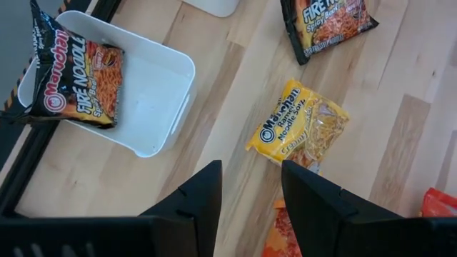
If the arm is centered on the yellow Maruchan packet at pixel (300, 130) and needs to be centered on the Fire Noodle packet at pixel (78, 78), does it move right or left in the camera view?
left

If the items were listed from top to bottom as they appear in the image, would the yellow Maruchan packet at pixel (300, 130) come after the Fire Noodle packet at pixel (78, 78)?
yes

